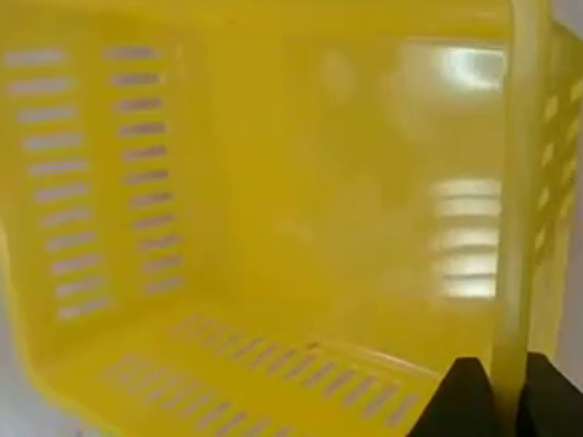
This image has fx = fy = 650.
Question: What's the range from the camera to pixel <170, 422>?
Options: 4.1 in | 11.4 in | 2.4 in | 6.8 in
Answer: 6.8 in

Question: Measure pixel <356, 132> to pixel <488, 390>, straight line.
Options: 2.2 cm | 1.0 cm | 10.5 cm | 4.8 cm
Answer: 10.5 cm

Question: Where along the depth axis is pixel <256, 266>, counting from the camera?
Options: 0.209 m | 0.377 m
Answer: 0.209 m

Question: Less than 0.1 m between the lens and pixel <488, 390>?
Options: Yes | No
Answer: Yes

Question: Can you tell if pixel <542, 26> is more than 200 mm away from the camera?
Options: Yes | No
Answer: No

